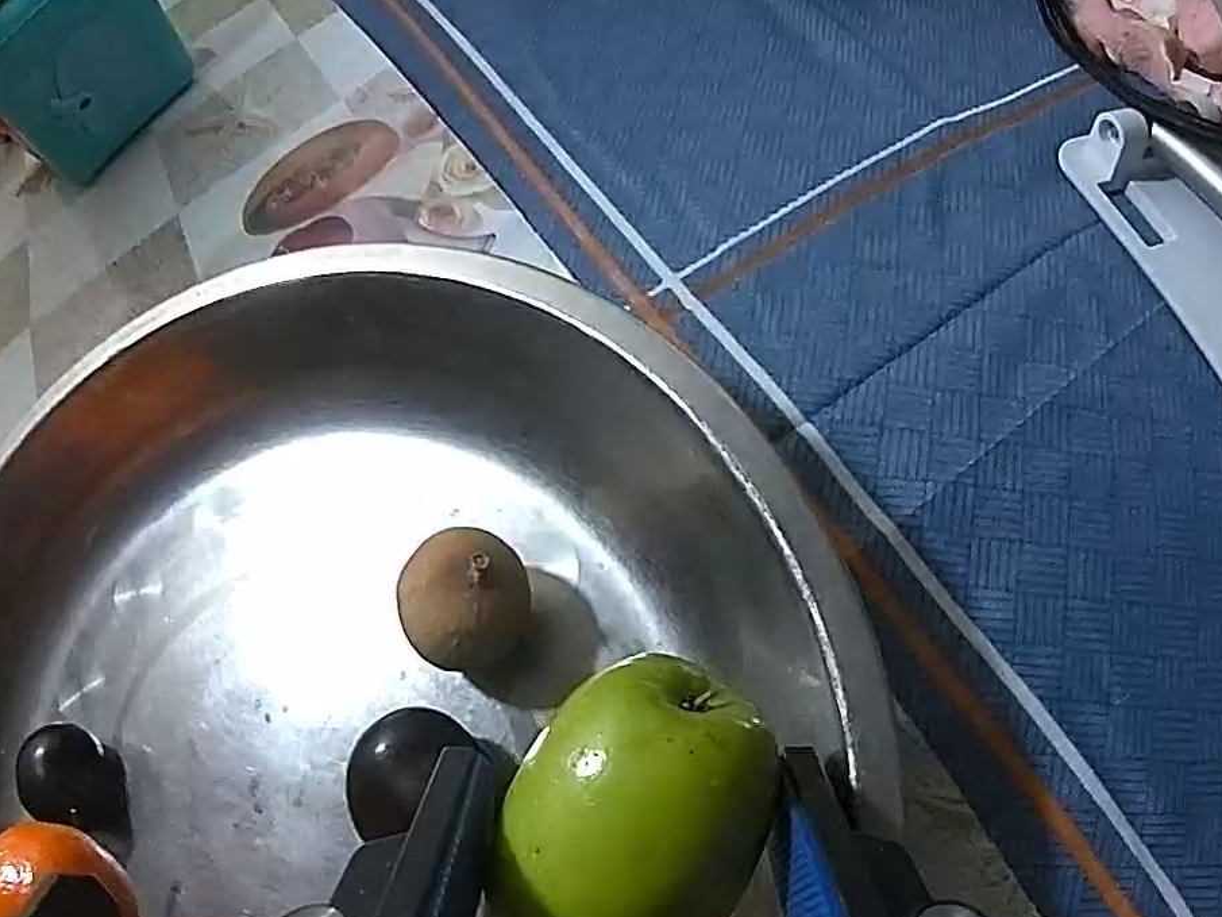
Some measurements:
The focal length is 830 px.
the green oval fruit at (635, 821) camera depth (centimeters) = 9.9
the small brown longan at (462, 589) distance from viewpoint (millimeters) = 146
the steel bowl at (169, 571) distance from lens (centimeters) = 18.4
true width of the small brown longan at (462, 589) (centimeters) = 2.5
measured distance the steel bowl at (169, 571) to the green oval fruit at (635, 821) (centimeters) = 14.5
